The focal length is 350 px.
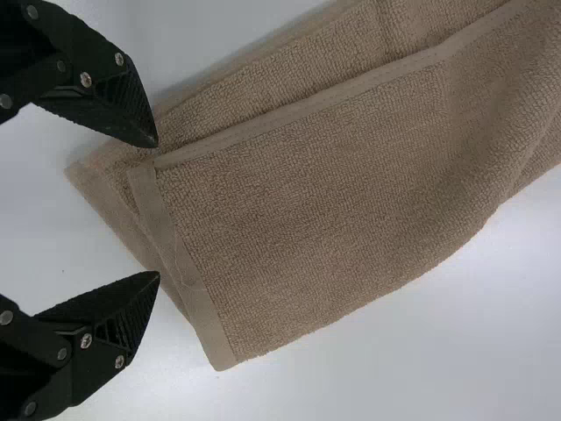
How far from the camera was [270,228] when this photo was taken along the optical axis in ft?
0.722

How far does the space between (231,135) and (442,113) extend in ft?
0.444

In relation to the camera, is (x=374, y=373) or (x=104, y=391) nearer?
(x=104, y=391)

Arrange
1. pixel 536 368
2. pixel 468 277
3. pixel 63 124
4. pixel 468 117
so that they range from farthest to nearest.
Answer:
pixel 536 368 > pixel 468 277 > pixel 468 117 > pixel 63 124

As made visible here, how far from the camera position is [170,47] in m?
0.184

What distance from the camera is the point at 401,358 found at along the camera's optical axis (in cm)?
28.7

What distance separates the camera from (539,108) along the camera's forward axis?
0.210 meters

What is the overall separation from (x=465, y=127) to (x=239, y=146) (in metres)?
0.148

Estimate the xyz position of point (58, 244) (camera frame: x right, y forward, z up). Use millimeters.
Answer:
(-135, 204, -21)

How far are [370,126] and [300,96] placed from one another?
48mm

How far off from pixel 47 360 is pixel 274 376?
0.196 metres

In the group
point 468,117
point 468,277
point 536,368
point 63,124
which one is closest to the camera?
point 63,124

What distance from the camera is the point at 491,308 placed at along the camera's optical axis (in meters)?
0.289

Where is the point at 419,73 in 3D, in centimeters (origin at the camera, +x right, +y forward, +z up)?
(8.2, 20.9, 8.3)

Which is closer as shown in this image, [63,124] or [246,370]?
[63,124]

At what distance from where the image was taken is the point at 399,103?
0.213 meters

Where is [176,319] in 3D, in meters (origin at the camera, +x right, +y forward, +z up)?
(-0.074, 0.235, -0.076)

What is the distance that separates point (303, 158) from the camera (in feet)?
0.695

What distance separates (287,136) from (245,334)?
0.431ft

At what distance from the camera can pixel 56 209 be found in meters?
0.198

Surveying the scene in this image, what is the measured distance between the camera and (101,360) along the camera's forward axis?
123mm

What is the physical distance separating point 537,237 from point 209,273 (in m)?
0.258

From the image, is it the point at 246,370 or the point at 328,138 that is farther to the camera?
the point at 246,370
